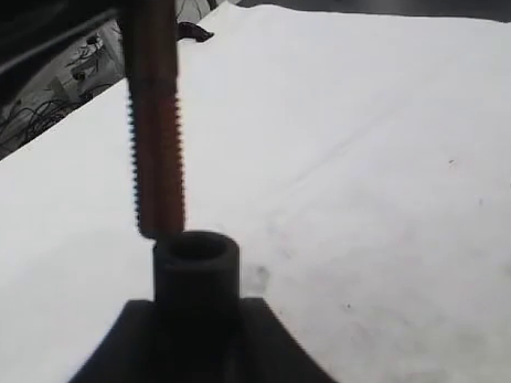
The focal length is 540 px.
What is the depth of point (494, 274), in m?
0.293
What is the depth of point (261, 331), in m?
0.099
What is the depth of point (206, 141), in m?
0.525
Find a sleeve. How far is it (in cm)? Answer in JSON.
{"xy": [193, 334], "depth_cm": 10.4}
